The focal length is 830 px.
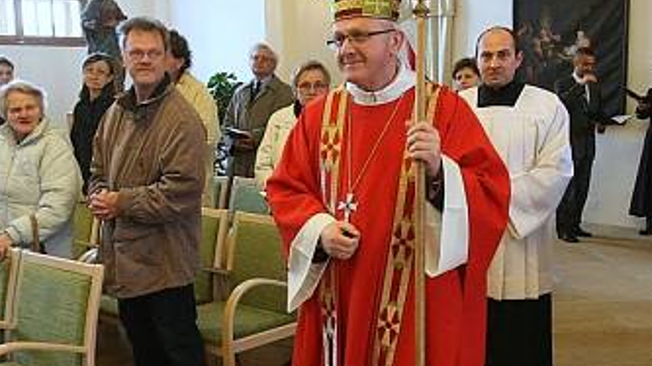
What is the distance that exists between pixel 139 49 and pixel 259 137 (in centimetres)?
263

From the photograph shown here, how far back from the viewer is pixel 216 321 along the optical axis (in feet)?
11.4

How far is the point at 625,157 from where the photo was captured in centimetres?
787

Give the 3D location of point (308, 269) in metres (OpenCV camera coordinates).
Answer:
(-0.05, 0.23, 2.20)

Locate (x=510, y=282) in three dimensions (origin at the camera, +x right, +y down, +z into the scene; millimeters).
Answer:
(683, 372, 3071)

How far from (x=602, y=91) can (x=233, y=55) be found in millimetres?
3493

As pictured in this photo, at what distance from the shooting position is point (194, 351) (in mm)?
3198

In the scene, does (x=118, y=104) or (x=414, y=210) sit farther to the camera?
(x=118, y=104)

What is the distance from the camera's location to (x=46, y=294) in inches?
113

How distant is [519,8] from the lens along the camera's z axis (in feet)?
27.3

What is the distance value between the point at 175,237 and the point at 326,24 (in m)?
5.06

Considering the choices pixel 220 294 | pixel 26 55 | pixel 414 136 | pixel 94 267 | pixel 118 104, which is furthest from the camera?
pixel 26 55

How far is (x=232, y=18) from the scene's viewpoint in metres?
7.57

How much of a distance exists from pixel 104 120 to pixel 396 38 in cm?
148

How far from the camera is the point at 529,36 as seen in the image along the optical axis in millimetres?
8308

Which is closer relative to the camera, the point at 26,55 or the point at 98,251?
the point at 98,251

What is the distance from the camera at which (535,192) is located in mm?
2997

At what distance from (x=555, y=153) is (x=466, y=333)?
1.01 m

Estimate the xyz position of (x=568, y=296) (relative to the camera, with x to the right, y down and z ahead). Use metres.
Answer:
(1.61, 0.76, 5.49)

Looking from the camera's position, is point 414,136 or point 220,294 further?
point 220,294

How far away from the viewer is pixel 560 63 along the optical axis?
809cm

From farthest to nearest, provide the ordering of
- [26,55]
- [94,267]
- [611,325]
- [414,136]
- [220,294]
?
1. [26,55]
2. [611,325]
3. [220,294]
4. [94,267]
5. [414,136]

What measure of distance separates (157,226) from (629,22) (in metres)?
5.99
